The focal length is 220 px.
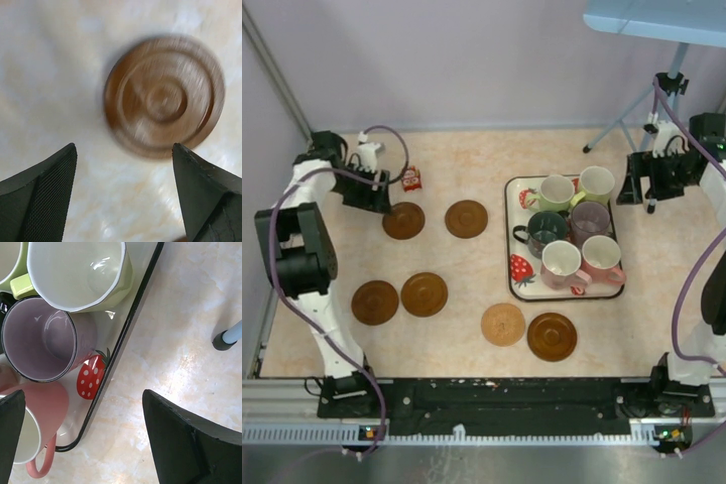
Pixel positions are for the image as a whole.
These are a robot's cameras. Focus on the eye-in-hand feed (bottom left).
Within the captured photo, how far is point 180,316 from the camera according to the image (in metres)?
0.272

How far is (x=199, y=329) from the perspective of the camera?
27.1 cm

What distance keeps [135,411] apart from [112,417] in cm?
3.5

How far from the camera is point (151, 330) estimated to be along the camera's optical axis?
0.280m

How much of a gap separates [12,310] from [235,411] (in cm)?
28.1

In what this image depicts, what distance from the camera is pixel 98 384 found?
0.300 meters

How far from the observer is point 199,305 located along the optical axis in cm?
26.6

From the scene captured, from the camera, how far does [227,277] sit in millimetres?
256

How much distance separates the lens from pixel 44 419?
22.6 centimetres

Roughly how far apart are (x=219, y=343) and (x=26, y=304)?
0.693 feet

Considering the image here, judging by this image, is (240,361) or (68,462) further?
(68,462)

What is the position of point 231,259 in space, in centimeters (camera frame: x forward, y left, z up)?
(25.3, -11.8, 11.1)

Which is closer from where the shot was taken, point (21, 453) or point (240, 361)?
point (21, 453)

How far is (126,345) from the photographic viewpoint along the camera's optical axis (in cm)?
28.9

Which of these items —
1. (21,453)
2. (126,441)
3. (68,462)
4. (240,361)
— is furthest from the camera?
(68,462)

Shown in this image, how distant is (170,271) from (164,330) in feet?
0.224

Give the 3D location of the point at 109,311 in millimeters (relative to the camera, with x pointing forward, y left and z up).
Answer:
(283, 16, 66)
